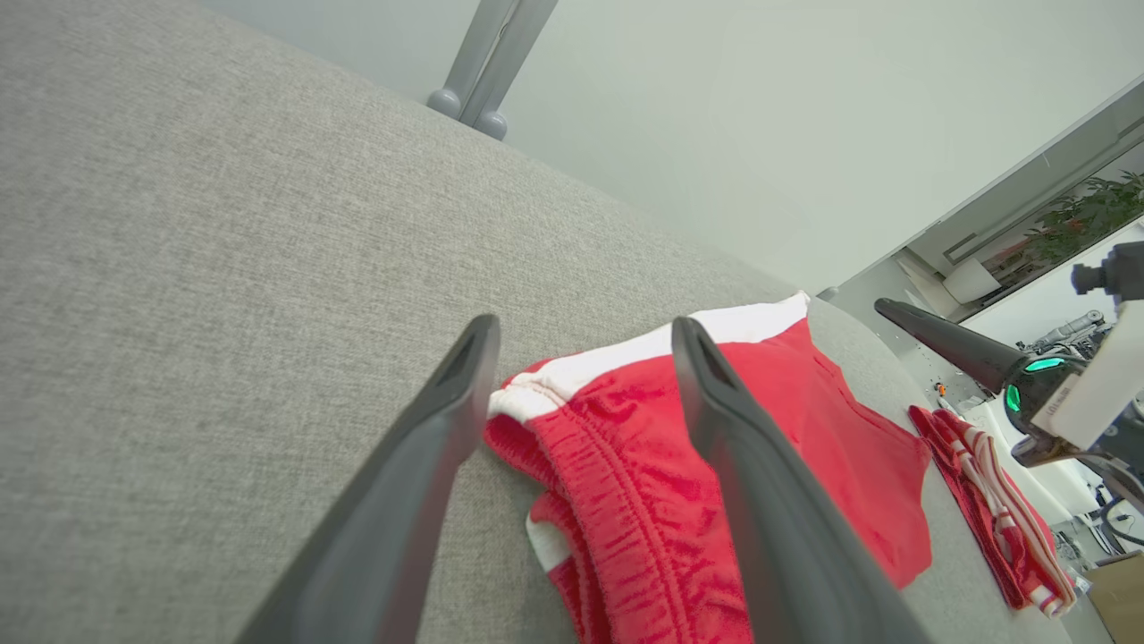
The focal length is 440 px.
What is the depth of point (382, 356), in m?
0.140
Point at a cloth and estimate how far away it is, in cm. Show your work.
Position in the image: (1006, 524)
Edges: (967, 521), (1021, 493)
Apparent size = √((1021 − 967)² + (521 − 493)²) = 61 px
True size ≈ 4.8 cm
Depth = focal length × true size / apparent size = 440 × 4.8 / 61 = 34.6 cm
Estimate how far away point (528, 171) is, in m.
0.280
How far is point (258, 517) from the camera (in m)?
0.098
